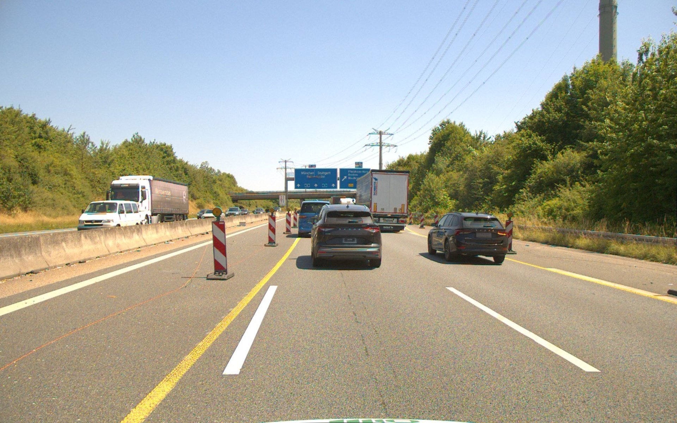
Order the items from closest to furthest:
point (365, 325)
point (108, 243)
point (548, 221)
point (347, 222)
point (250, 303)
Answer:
point (365, 325) < point (250, 303) < point (347, 222) < point (108, 243) < point (548, 221)

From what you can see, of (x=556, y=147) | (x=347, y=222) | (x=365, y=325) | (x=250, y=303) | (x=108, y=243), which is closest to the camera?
(x=365, y=325)

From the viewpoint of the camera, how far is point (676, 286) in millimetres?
12205

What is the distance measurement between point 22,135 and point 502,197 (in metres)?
55.7

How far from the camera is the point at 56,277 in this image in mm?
12230

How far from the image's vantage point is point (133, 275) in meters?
12.6

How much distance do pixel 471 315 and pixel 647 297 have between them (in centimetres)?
434

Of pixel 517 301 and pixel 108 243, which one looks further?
pixel 108 243

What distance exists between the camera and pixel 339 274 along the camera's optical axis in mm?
13282

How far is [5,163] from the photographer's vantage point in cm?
5580

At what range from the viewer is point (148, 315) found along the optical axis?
26.6 feet

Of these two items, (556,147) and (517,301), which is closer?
(517,301)

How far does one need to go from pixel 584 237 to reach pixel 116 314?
2207 centimetres

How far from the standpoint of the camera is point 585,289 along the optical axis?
11.3 m

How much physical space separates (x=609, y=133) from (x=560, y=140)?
15165 millimetres

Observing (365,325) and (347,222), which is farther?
(347,222)

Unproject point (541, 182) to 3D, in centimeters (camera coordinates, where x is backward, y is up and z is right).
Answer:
(-4112, 176, 1422)

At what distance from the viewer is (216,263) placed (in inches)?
488

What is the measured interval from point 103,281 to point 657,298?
35.1ft

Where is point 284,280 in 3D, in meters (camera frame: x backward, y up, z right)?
(-12.18, -1.46, -1.29)

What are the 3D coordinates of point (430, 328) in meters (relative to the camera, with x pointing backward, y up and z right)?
(-7.30, -1.47, 1.10)

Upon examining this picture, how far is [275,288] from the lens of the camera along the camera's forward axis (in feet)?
35.9

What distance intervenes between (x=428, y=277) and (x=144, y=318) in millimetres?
6822
